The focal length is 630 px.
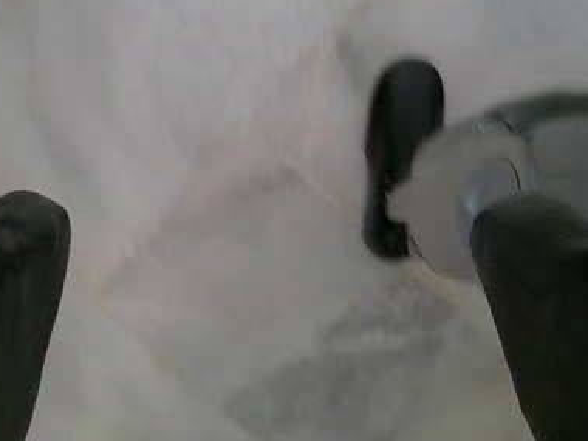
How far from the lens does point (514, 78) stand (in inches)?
24.11

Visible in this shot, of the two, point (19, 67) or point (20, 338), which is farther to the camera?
point (19, 67)

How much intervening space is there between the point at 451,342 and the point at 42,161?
1.509 feet

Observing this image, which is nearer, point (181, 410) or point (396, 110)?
point (396, 110)

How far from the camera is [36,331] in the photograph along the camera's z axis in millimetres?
84

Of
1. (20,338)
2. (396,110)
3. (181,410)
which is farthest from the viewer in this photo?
(181,410)

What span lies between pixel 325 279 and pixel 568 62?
310 mm

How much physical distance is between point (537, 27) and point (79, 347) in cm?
55.7

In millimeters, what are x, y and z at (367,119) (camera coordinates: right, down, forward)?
(69, -98, 615)

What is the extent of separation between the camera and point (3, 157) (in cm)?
63.6

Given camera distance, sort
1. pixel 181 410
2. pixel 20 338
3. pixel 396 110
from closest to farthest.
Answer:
pixel 20 338 < pixel 396 110 < pixel 181 410

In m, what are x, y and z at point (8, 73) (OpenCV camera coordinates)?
(-0.298, -0.153, 0.618)

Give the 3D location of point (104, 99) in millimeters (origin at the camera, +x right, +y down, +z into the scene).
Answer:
(-196, -124, 623)

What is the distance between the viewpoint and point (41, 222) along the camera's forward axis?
86 mm

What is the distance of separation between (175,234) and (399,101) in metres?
0.26

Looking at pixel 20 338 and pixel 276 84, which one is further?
pixel 276 84

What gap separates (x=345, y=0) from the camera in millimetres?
596

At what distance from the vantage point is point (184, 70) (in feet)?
1.99

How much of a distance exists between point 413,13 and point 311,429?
0.43 meters

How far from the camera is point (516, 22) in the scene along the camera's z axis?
605 millimetres

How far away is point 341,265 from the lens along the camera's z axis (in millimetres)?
643

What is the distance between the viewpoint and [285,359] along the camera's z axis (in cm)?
65.9

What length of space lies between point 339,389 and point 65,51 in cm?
44.6
